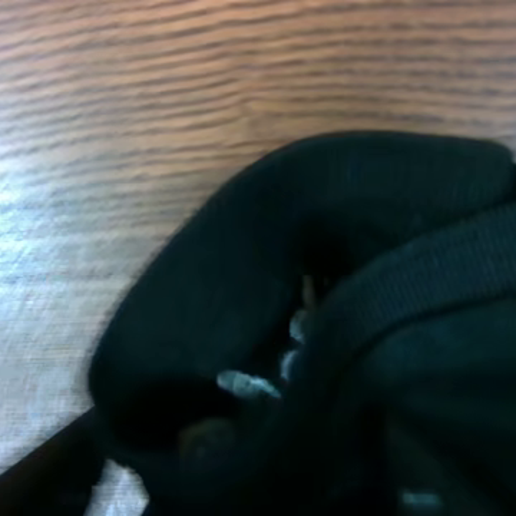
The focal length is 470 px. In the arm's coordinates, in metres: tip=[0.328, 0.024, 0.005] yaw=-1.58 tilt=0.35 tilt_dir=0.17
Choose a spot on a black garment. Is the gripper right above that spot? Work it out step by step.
Black garment: at (499, 393)
Spot straight below the gripper: (248, 417)
Gap right in the picture ≈ 0.055 m
Gap up in the picture ≈ 0.005 m
Picture right, in the arm's axes = (cos(yaw), sin(yaw)) = (cos(-1.58), sin(-1.58)) = (-0.009, -1.000)
Picture up, in the arm's axes = (-sin(yaw), cos(yaw)) = (1.000, -0.009)
Move = gap right × picture right + gap up × picture up = 0.055 × (-0.009, -1.000) + 0.005 × (1.000, -0.009) = (0.005, -0.055) m
New position = tip + move = (0.328, 0.024) + (0.005, -0.055) = (0.333, -0.031) m
Distance to move = √(0.005² + (-0.055)²) = 0.055 m
Lined up (within 0.02 m)? 0.055 ≥ 0.02, so no
